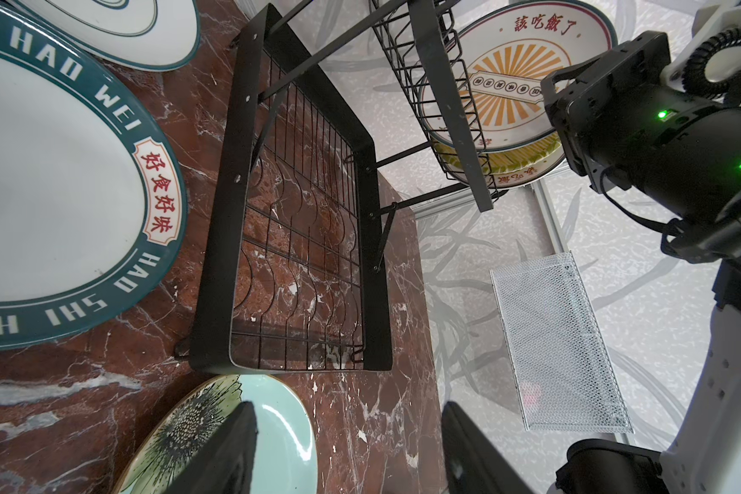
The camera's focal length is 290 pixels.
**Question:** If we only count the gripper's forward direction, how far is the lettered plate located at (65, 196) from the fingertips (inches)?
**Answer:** 5 in.

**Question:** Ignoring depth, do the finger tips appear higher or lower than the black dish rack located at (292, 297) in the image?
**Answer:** Lower.

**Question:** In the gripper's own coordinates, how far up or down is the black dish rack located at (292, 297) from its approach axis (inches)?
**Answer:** Down 5 in.

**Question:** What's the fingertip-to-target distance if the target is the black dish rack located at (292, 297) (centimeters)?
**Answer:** 29 cm.

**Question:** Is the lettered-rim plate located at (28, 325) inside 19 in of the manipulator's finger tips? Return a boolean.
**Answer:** True

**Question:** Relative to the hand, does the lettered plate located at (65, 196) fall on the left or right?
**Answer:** Left.

